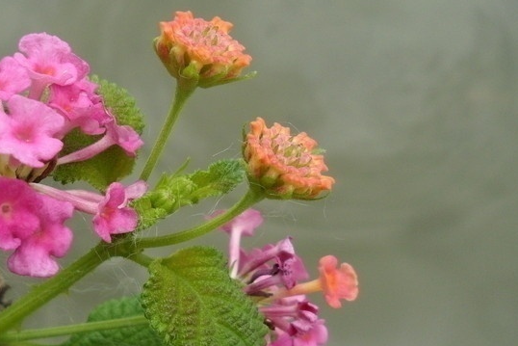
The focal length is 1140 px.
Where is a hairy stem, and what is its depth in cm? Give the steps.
Pixel: (167, 127)
Opposite edges: (143, 180), (186, 86)
Span in the image = √((186 − 143)² + (180 − 86)²) = 103 px
Actual span ≈ 1.2 cm
Depth = focal length × actual span ÷ span in the image = 1140 × 1.2 ÷ 103 = 13.3 cm
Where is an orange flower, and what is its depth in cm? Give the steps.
Pixel: (200, 50)
Opposite edges: (160, 34), (245, 67)
Span in the image = √((245 − 160)² + (67 − 34)²) = 91 px
Actual span ≈ 1.0 cm
Depth = focal length × actual span ÷ span in the image = 1140 × 1.0 ÷ 91 = 12.5 cm
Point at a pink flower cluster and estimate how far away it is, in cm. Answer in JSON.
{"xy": [7, 153], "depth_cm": 11.3}
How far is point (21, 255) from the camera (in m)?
0.115
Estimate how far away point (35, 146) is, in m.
0.115
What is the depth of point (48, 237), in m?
0.116
